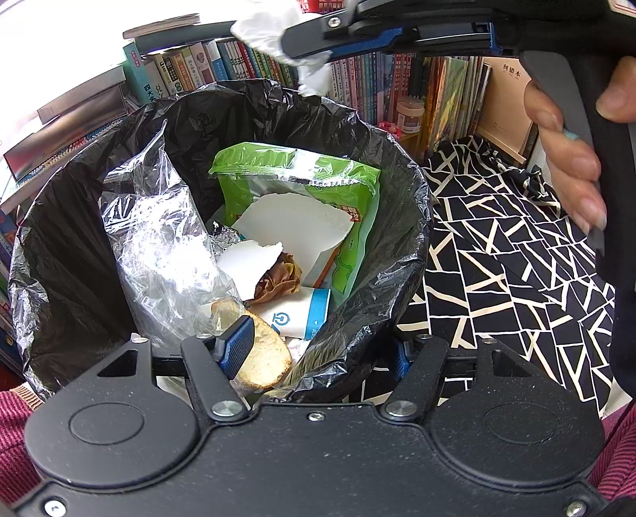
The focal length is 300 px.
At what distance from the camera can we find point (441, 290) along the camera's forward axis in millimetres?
374

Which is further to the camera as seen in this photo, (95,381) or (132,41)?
(132,41)

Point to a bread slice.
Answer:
(265, 358)

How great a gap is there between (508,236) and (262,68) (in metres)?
0.49

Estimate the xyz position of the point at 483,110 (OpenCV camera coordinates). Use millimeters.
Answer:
(414, -346, 584)

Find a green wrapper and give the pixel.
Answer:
[298, 175]

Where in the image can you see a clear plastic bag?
(167, 247)

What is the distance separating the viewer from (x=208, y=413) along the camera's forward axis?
6.1cm

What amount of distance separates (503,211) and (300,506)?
2.063 ft

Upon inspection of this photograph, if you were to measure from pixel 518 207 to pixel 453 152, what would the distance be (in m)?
0.18

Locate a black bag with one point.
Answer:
(78, 238)

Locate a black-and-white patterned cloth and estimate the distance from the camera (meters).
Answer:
(497, 259), 0.429 meters

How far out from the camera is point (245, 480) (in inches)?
1.70

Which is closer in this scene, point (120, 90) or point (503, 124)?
point (120, 90)

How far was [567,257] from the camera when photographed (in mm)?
444

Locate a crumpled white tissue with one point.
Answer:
[269,27]

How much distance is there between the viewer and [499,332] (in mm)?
340

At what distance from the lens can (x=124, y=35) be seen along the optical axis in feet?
0.70

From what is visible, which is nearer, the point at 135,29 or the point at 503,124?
the point at 135,29

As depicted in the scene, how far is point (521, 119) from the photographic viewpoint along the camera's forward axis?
0.52 metres

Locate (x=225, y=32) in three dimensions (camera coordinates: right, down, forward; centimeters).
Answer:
(-10.6, -28.5, 30.4)

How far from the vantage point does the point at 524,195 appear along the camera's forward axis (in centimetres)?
56.1

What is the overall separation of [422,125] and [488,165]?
0.684ft
